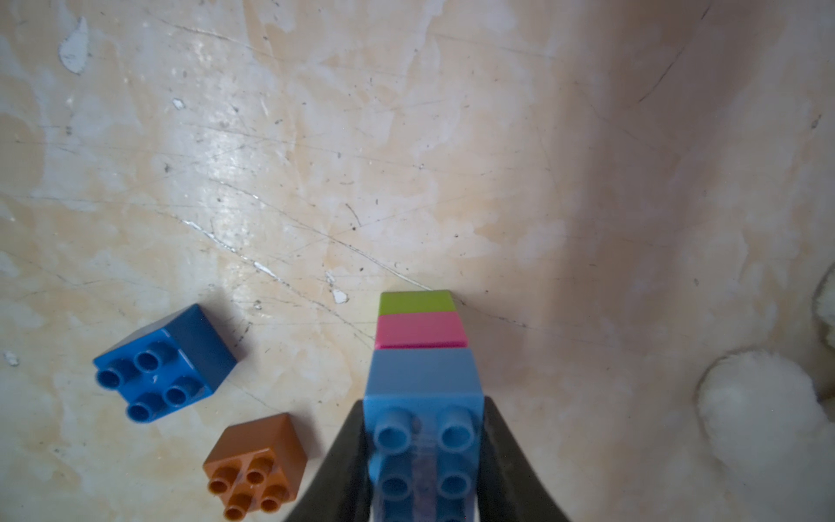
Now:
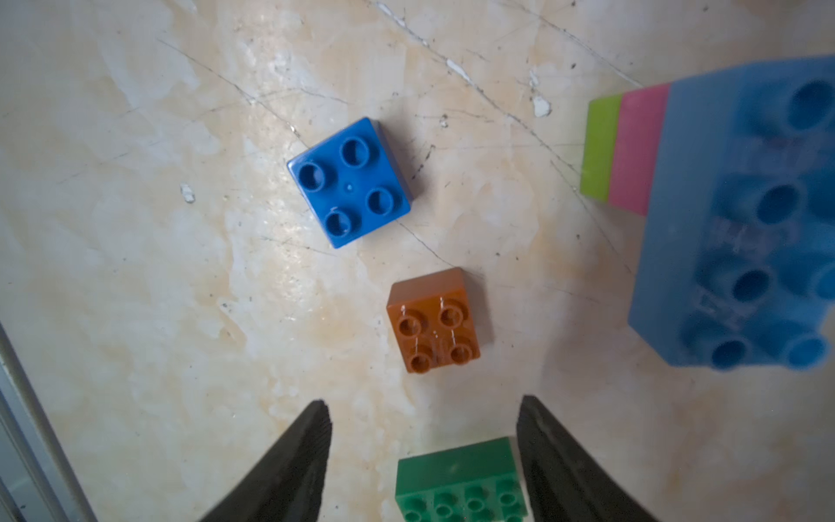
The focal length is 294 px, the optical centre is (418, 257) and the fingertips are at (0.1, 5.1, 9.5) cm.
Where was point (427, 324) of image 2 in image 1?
[235, 484]
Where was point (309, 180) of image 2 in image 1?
[109, 381]
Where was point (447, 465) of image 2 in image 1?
out of view
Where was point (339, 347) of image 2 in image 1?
[180, 481]
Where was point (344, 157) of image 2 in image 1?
[139, 364]
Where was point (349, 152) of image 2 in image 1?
[144, 360]
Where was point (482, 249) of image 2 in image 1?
[305, 398]
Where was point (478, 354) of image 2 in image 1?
[292, 498]
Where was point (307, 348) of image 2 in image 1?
[147, 483]
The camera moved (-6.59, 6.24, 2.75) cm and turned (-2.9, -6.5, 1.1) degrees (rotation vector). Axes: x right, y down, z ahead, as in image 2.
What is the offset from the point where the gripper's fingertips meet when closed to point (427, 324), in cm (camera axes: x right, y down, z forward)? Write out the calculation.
In image 1: (235, 484)
Lens distortion: small
With the camera's turn undone = (235, 484) rotated by (2.9, 6.5, -1.1) degrees = (288, 452)
Disparity in x = 288 - 427 = -139 px
Pixels from centre = 288 - 418 = -130 px
Depth = (focal length * move right - pixels from centre * move ahead) / disparity = (294 * (-6.59) - (-130) * 2.75) / (-139) = (-1937.46 - (-357.5)) / (-139) = -1579.96 / (-139) = 11.4 cm
Right of the camera ≈ 0.3 cm
Down from the camera ≈ 2.4 cm
Offset = (right, down, depth) - fingertips = (0.3, 2.4, 11.4) - (0.1, 5.1, 9.5) = (0.2, -2.7, 1.9) cm
If I closed now, would that point be between the fingertips? no
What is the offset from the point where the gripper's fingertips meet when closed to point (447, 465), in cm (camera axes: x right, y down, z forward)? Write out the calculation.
In image 1: out of view, so can't triangulate
Depth by eye ≈ 15.7 cm
Right of the camera ≈ 1.5 cm
Down from the camera ≈ 10.4 cm
Offset = (right, down, depth) - fingertips = (1.5, 10.4, 15.7) - (0.1, 5.1, 9.5) = (1.4, 5.3, 6.2) cm
If I closed now, would that point be between the fingertips? no
